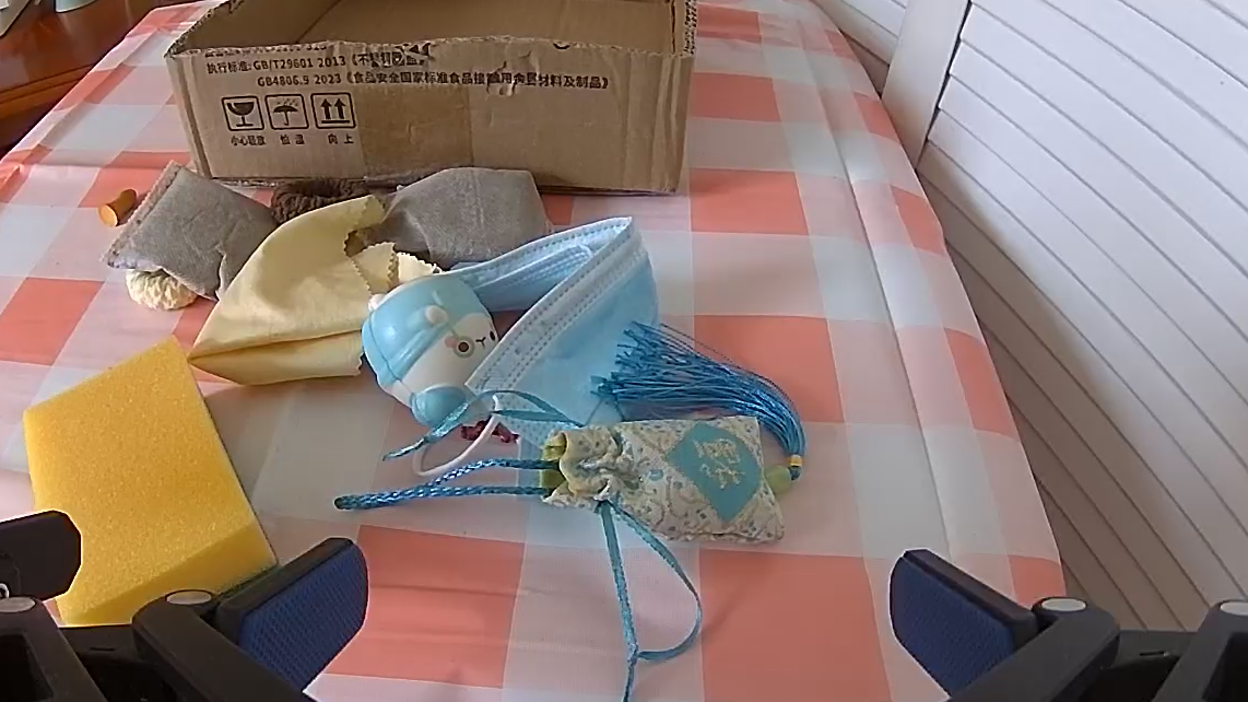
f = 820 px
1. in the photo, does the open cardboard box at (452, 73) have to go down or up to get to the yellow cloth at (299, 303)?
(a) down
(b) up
a
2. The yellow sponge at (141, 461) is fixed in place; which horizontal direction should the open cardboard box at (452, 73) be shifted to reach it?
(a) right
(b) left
b
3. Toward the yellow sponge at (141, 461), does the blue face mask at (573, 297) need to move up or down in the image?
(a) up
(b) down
b
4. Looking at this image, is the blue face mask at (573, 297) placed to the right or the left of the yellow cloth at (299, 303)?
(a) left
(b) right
b
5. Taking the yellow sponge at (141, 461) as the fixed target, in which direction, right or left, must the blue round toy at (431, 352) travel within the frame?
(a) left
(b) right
a
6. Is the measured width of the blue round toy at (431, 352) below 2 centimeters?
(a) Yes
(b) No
b
